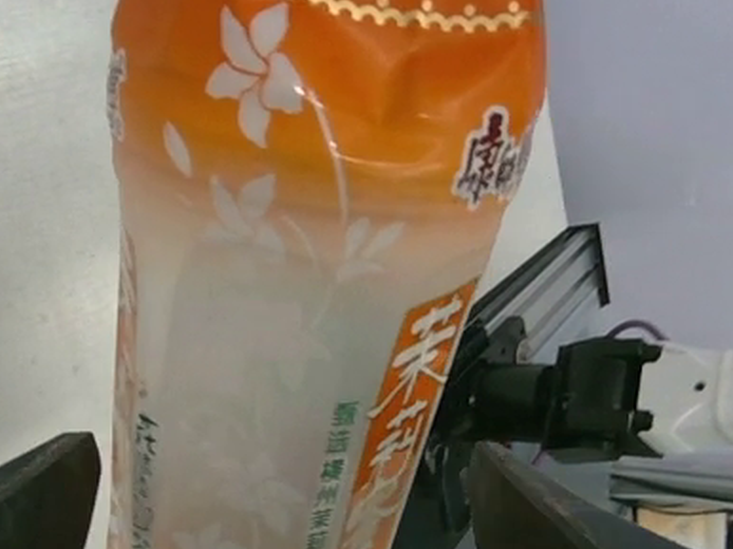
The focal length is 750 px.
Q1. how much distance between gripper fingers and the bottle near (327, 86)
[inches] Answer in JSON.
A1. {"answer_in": 3.1}

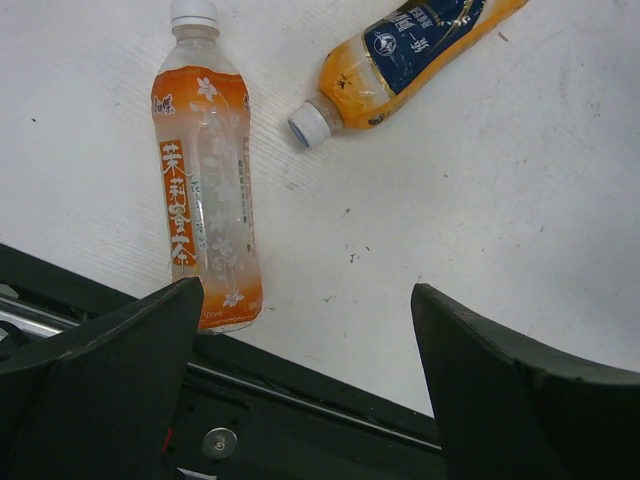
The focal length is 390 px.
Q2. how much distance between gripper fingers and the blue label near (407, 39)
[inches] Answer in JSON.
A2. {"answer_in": 8.3}

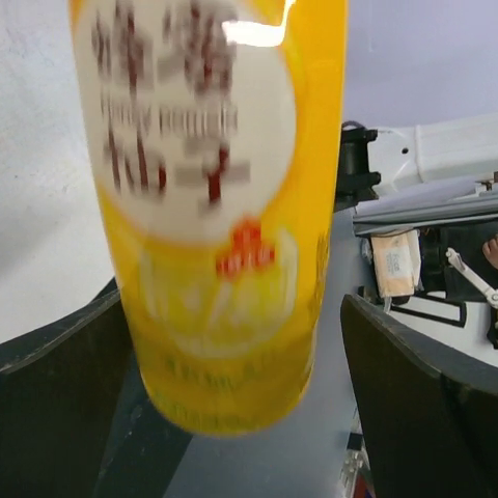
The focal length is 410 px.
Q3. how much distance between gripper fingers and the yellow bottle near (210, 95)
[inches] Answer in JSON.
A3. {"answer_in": 3.4}

